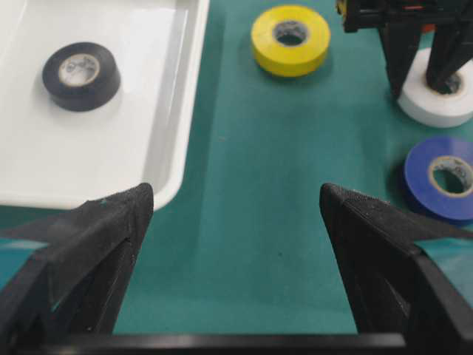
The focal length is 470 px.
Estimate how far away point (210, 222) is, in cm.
38.1
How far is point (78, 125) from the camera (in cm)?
42.6
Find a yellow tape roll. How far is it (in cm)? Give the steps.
Location: (290, 35)
Edge pixels: (252, 41), (329, 41)
Size in the image = 329 - 252 = 77 px
Actual size ~ 7.3 cm
Distance from the camera = focal length * actual size / size in the image = 470 * 7.3 / 77 = 44.6 cm
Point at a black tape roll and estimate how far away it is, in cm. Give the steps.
Location: (81, 75)
Edge pixels: (50, 92), (114, 60)
Size in the image = sqrt((114 - 50)**2 + (92 - 60)**2) = 72 px
Actual size ~ 6.4 cm
Distance from the camera = focal length * actual size / size in the image = 470 * 6.4 / 72 = 41.8 cm
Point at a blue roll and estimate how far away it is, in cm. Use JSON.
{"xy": [440, 153], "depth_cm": 38.5}
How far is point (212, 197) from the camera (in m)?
0.391
